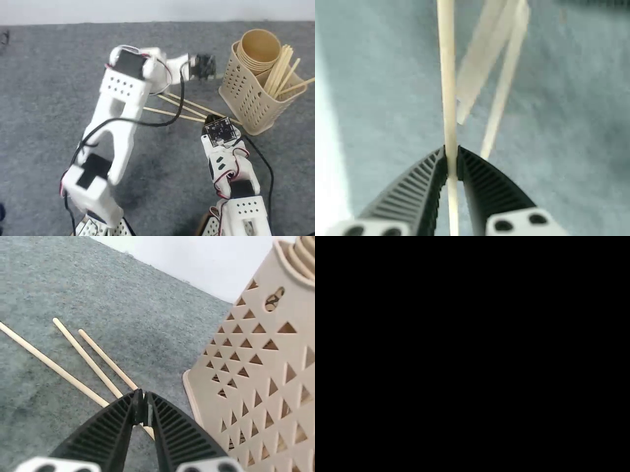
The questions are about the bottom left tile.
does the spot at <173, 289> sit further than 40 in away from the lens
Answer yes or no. no
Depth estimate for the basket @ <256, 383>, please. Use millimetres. 160
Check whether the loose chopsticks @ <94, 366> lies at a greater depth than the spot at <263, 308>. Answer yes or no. yes
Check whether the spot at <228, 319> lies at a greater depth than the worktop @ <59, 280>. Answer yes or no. no
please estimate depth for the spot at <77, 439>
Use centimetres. 8.5
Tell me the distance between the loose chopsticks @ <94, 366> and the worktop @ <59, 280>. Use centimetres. 15.0
